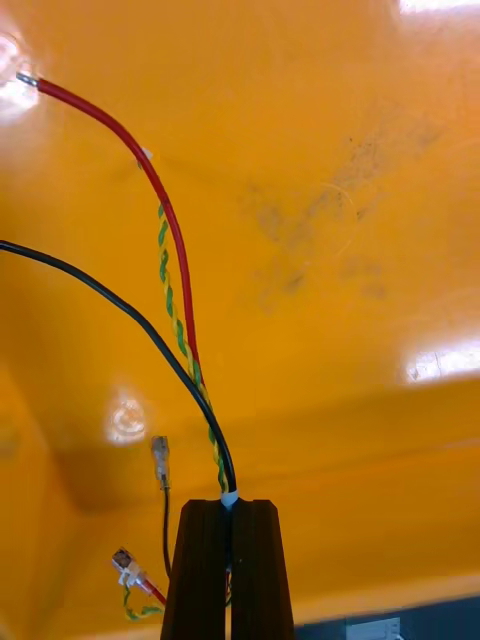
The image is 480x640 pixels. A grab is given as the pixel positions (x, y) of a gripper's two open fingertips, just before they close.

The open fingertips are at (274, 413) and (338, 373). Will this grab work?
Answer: No

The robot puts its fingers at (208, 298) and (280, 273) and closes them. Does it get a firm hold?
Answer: No

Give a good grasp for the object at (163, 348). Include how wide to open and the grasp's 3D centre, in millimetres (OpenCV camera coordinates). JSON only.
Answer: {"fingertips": [[166, 396], [226, 351]], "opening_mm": 32, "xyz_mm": [-14, 22, 158]}

